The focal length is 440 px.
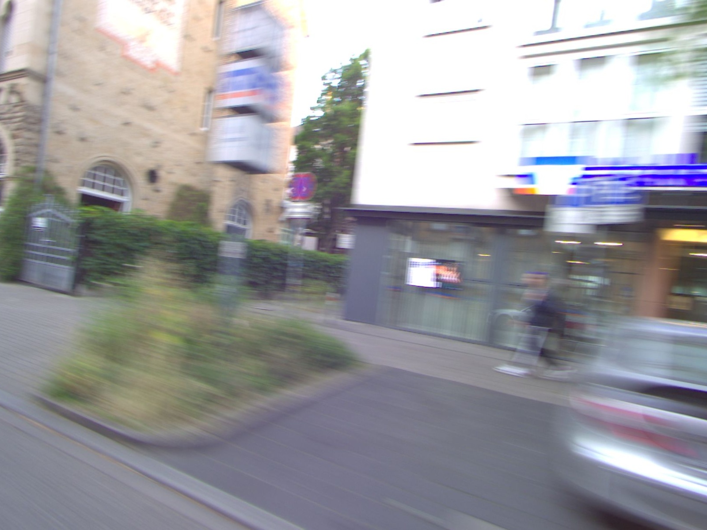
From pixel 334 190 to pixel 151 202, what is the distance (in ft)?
35.6

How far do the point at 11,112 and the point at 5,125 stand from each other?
0.42 m

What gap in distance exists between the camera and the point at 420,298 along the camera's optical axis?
14.0 meters

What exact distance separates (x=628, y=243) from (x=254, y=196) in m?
14.2

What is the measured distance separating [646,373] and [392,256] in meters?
11.3

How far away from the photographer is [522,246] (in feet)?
34.9

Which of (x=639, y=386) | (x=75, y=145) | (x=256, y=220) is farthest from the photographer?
(x=256, y=220)

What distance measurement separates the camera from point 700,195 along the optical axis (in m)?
7.88

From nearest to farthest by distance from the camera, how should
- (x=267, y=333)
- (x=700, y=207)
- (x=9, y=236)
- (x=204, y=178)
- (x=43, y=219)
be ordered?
(x=267, y=333) → (x=700, y=207) → (x=9, y=236) → (x=43, y=219) → (x=204, y=178)

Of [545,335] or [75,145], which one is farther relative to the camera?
[75,145]

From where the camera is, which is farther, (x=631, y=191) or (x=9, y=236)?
(x=9, y=236)

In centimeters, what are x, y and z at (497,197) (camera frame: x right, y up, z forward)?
(342, 154, 1069)

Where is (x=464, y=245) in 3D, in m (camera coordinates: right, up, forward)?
(2.79, 0.47, 11.22)

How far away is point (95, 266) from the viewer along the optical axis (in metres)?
10.1

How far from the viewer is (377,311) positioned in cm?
1180

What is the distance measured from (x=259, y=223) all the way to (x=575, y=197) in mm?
14809

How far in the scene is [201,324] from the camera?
5917 millimetres

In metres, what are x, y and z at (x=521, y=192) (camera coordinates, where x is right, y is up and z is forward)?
(3.35, 1.39, 8.98)

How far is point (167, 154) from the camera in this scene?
15.4 m

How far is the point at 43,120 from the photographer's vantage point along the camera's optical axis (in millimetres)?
11602

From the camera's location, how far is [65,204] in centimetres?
1199

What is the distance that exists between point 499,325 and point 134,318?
316 inches

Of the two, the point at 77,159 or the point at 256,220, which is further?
the point at 256,220
